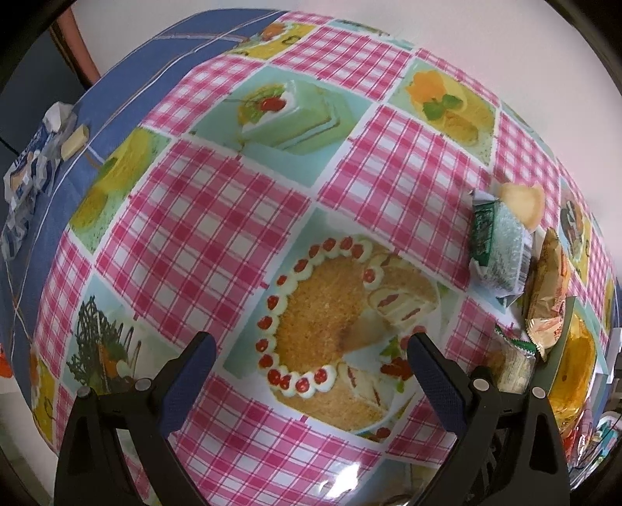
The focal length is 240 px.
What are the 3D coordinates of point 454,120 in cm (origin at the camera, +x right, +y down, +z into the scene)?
(14.0, -14.2, 16.7)

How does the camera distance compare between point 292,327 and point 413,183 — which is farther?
point 413,183

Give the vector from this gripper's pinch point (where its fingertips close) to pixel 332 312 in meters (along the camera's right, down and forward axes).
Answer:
(0.013, -0.010, 0.001)

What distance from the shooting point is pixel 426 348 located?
0.297ft

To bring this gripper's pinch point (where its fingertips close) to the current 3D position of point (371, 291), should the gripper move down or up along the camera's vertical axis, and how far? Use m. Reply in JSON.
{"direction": "up", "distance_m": 0.021}

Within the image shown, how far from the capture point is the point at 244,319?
0.127 metres

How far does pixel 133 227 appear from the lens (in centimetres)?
13.2

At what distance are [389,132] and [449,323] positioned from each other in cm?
14.8

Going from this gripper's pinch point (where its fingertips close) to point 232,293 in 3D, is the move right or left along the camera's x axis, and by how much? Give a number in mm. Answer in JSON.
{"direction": "left", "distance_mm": 44}

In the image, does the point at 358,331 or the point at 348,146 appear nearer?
the point at 358,331

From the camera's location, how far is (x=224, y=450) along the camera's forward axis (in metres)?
0.110

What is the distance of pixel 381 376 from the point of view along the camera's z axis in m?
0.126

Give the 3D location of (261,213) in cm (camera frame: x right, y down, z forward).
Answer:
(-3.0, -3.3, 14.0)

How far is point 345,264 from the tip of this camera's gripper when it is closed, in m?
0.042

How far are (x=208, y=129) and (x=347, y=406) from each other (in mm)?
214

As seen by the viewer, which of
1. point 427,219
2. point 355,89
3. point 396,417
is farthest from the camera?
point 355,89

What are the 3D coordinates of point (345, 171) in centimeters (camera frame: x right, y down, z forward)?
(2.3, -6.4, 14.9)

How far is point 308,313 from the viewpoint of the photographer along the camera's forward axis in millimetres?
130

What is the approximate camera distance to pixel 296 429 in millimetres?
116

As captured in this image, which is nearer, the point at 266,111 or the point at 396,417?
the point at 396,417

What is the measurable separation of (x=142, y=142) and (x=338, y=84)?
0.589 feet

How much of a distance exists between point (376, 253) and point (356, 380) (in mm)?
76

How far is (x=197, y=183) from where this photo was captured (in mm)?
141

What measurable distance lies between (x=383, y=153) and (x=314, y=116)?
60 mm

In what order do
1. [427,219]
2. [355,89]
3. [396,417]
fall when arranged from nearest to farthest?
1. [396,417]
2. [427,219]
3. [355,89]

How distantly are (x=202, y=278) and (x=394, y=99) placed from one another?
0.215 m

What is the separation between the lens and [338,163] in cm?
15.0
